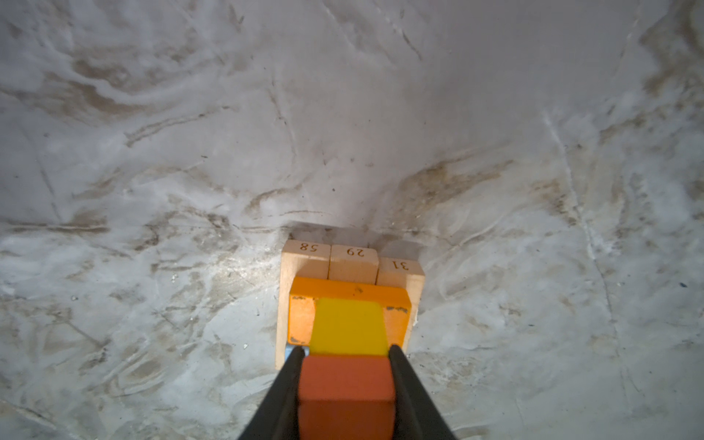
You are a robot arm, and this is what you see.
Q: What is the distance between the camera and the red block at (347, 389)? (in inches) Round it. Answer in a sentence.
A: Along the camera's viewing axis, the red block at (347, 389) is 3 in out.
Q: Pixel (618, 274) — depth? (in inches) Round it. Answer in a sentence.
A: Along the camera's viewing axis, pixel (618, 274) is 6 in out.
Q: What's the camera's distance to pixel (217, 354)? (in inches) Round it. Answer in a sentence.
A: Pixel (217, 354) sits 6 in from the camera.
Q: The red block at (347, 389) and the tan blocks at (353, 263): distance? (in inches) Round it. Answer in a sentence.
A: The distance from the red block at (347, 389) to the tan blocks at (353, 263) is 2 in.
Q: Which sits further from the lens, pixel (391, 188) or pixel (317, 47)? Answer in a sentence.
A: In terms of distance to the camera, between pixel (317, 47) and pixel (391, 188) the larger belongs to pixel (391, 188).
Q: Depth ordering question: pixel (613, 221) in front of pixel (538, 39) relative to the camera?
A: No
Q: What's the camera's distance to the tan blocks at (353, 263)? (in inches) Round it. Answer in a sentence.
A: The camera's distance to the tan blocks at (353, 263) comes out to 5 in.
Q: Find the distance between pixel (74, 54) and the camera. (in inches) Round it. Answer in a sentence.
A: The camera sees pixel (74, 54) at a depth of 4 in.
